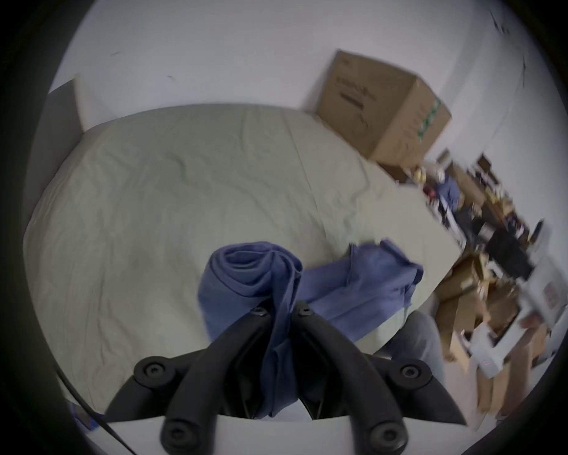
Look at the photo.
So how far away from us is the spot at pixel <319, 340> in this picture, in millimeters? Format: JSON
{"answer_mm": 66}
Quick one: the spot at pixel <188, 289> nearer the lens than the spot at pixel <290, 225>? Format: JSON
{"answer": true}
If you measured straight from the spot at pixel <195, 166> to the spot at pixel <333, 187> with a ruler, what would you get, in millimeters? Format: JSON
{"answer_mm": 411}
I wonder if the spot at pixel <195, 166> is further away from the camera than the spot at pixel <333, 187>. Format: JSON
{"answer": false}
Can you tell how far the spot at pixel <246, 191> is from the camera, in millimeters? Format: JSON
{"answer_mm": 416}
